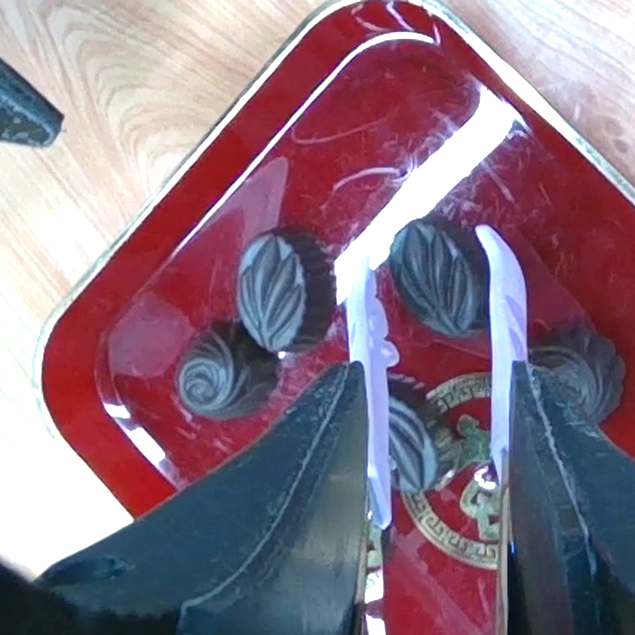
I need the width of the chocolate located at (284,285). The chocolate located at (284,285): about 2.7 centimetres.
